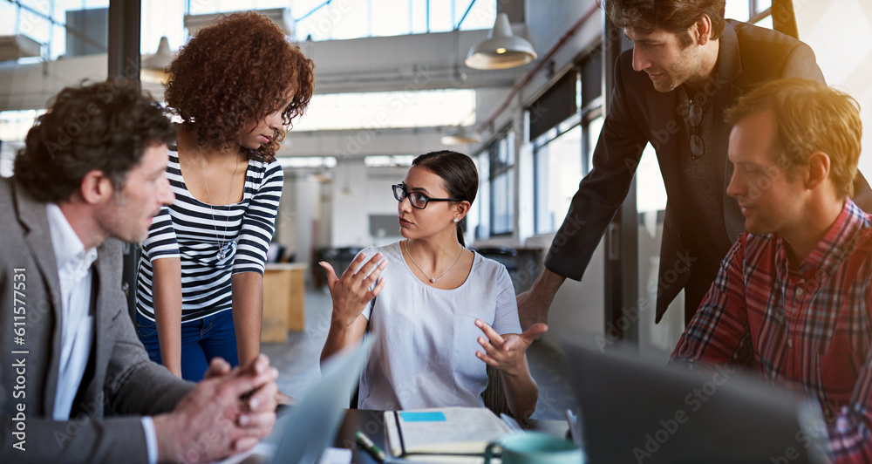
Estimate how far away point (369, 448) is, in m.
0.94
